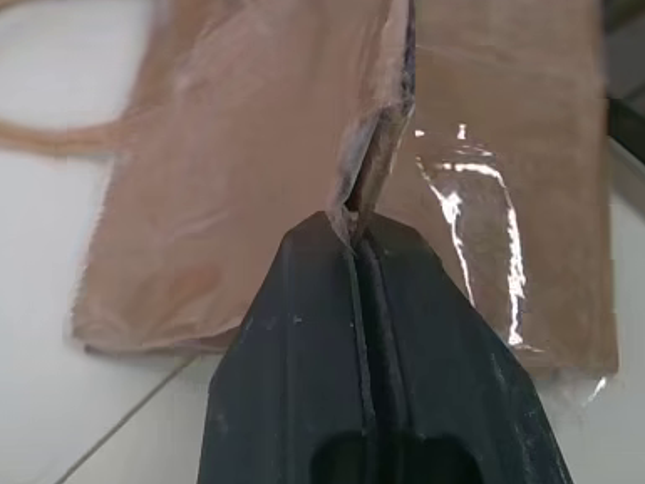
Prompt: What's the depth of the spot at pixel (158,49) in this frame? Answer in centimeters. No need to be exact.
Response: 20 cm

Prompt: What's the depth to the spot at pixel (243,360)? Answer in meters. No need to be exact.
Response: 0.07 m

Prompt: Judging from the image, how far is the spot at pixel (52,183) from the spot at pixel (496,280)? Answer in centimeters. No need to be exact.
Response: 13 cm

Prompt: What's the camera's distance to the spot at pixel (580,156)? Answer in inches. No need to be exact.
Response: 5 in

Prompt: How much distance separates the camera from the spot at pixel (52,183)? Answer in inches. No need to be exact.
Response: 7 in

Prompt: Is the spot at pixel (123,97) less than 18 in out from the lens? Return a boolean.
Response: True

